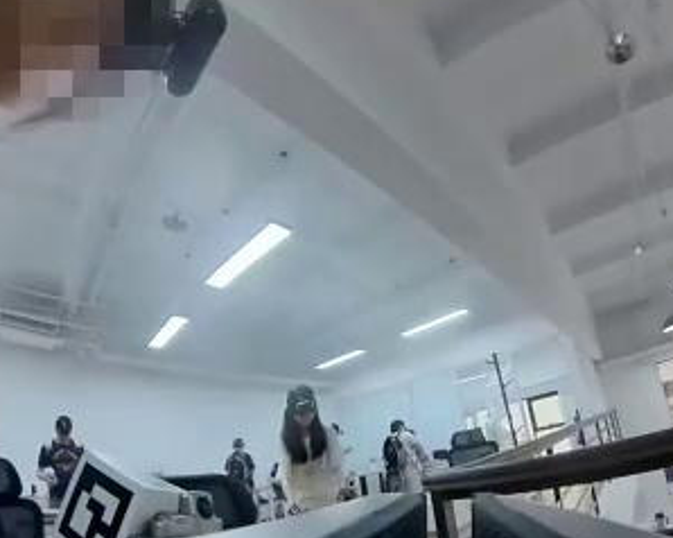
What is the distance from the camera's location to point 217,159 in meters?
3.365

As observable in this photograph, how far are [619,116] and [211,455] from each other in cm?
790.0

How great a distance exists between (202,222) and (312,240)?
53.73 inches

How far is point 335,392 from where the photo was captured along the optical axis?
298.25 inches

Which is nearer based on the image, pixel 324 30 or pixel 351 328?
pixel 324 30

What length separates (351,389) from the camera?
7367mm

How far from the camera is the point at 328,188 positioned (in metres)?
3.843

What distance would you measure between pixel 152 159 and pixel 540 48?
11.443 feet

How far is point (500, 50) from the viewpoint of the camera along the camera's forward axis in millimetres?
2424

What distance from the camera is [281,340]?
7.500m

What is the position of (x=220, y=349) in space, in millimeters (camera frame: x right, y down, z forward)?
(-2368, 1533, 6921)

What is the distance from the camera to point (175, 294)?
546.7cm

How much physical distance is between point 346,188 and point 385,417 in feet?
15.518

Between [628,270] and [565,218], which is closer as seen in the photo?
[565,218]

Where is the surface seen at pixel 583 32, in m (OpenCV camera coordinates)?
(1.833, -2.074, 2.131)

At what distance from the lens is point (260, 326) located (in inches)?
266.81

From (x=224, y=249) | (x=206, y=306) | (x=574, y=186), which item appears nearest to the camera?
(x=574, y=186)

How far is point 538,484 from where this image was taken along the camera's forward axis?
615 millimetres

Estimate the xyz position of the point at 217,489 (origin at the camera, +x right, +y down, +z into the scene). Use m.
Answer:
(-0.329, 0.531, 0.774)

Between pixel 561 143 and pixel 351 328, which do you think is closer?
pixel 561 143

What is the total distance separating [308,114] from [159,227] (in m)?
3.491

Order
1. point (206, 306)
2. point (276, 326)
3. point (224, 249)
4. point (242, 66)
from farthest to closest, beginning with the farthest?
point (276, 326) → point (206, 306) → point (224, 249) → point (242, 66)

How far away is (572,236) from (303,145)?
394.7 centimetres
